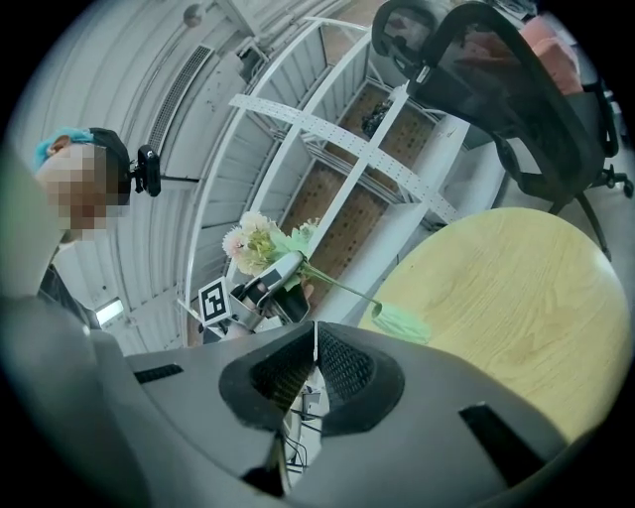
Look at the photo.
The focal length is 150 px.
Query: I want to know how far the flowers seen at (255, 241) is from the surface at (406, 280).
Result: Approx. 386 millimeters
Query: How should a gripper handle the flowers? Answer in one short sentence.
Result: Grip them gently by the stem so the petals aren't crushed.
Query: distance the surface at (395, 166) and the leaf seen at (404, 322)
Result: Approx. 790 millimeters
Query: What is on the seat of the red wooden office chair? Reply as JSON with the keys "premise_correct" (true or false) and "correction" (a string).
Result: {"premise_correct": false, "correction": "The office chair is black with a mesh back, not red and wooden."}
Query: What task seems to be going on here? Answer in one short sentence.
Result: Someone seems to be using hand-held grippers to handle artificial-looking flowers beside a round table.
